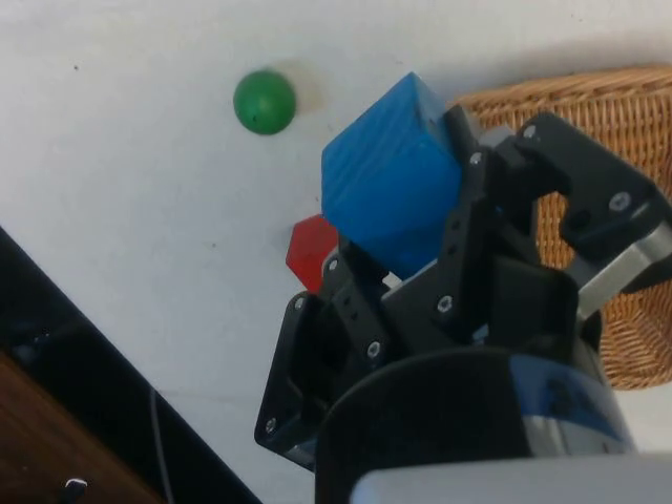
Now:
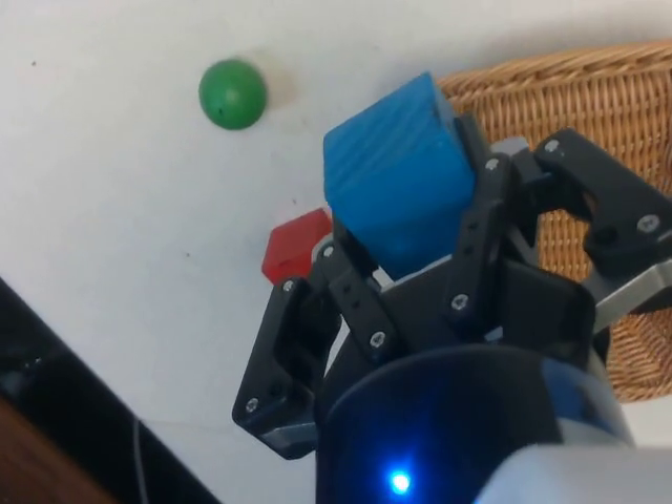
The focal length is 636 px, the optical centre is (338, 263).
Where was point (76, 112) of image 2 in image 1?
[116, 115]
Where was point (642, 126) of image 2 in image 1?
[645, 139]
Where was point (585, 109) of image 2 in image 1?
[593, 124]
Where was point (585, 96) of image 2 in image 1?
[594, 113]
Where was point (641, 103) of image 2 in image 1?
[645, 119]
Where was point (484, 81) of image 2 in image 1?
[501, 100]
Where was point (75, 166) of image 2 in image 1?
[112, 163]
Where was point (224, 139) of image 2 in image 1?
[255, 142]
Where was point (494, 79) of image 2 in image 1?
[510, 98]
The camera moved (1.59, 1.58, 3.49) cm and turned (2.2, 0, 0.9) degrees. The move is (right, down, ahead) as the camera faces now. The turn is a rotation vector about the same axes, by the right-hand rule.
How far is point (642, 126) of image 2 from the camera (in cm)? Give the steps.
Same point in image 1: (645, 139)
Lens distortion: small
Corrected for the turn = (645, 139) rotated by (-2.2, 0, -0.9) degrees = (641, 159)
Disparity in y = 159 - 126 = 33 px
Pixels from centre = 159 - 263 = -104 px
Depth = (focal length * move down - pixels from centre * move ahead) / disparity = (636 * 1.58 - (-104) * 3.49) / 33 = (1004.88 - (-362.96)) / 33 = 1367.84 / 33 = 41.4 cm
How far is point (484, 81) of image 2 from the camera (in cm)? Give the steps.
Same point in image 1: (501, 100)
Lens distortion: small
Corrected for the turn = (501, 100) rotated by (-2.2, 0, -0.9) degrees = (497, 123)
Disparity in y = 123 - 81 = 42 px
Pixels from centre = 123 - 263 = -140 px
Depth = (focal length * move down - pixels from centre * move ahead) / disparity = (636 * 1.58 - (-140) * 3.49) / 42 = (1004.88 - (-488.6)) / 42 = 1493.48 / 42 = 35.6 cm
